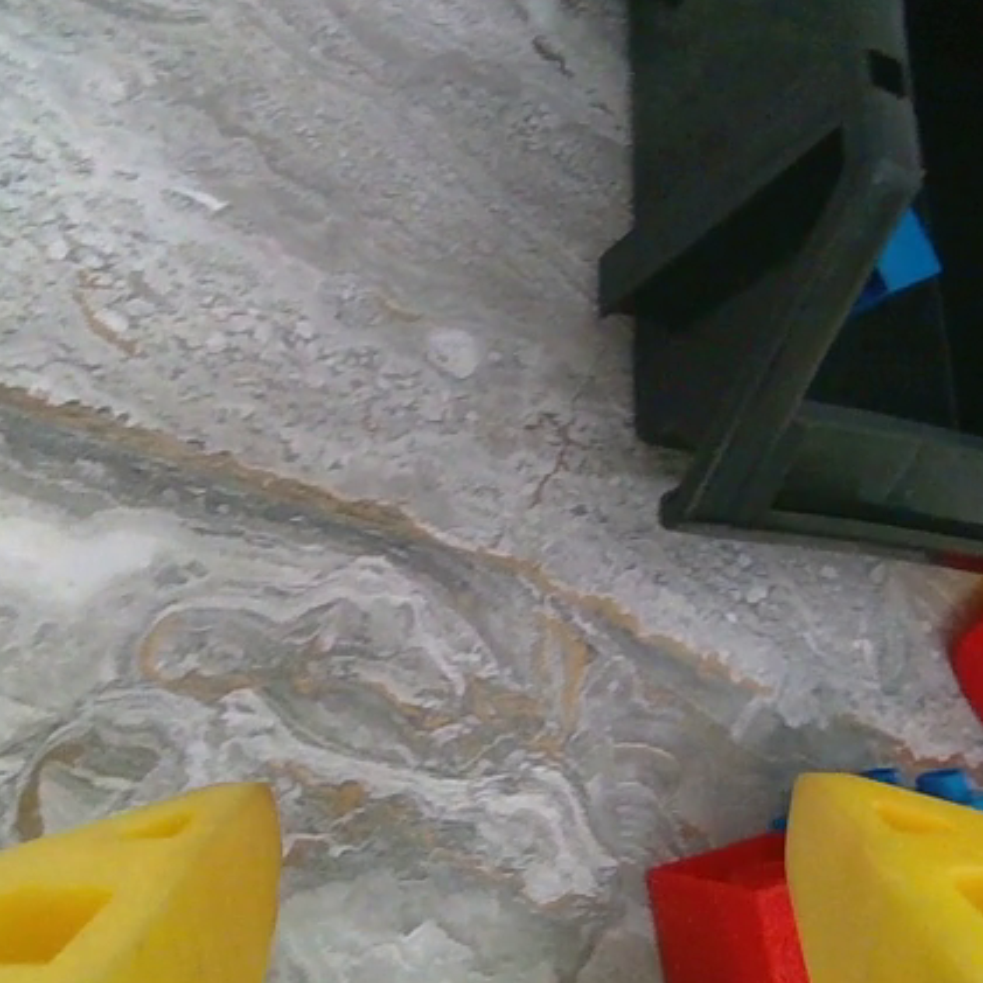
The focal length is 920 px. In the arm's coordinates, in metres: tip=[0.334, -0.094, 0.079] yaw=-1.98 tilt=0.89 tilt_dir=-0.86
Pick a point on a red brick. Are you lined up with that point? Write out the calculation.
Red brick: at (734, 942)
Spot straight below the gripper: (341, 816)
Error right in the image: about 0.060 m
Error up in the image: about -0.020 m
Image right, in the arm's axes = (cos(yaw), sin(yaw)) = (cos(-1.98), sin(-1.98)) = (-0.398, -0.917)
Image up, in the arm's axes = (-sin(yaw), cos(yaw)) = (0.917, -0.398)
Move = error right * image right + error up * image up = 0.060 * (-0.398, -0.917) + (-0.020) * (0.917, -0.398) = (-0.042, -0.047) m
Target = tip + move = (0.334, -0.094) + (-0.042, -0.047) = (0.292, -0.141) m
Distance to move = sqrt((-0.042)^2 + (-0.047)^2) = 0.063 m
Lined up (within 0.02 m)? 0.063 >= 0.02, so no
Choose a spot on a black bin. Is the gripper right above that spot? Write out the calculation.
Black bin: at (806, 229)
Spot straight below the gripper: (341, 816)
Error right in the image: about 0.050 m
Error up in the image: about 0.088 m
Image right, in the arm's axes = (cos(yaw), sin(yaw)) = (cos(-1.98), sin(-1.98)) = (-0.398, -0.917)
Image up, in the arm's axes = (-sin(yaw), cos(yaw)) = (0.917, -0.398)
Move = error right * image right + error up * image up = 0.050 * (-0.398, -0.917) + 0.088 * (0.917, -0.398) = (0.061, -0.081) m
Target = tip + move = (0.334, -0.094) + (0.061, -0.081) = (0.395, -0.175) m
Distance to move = sqrt(0.061^2 + (-0.081)^2) = 0.101 m
Lined up (within 0.02 m)? 0.101 >= 0.02, so no
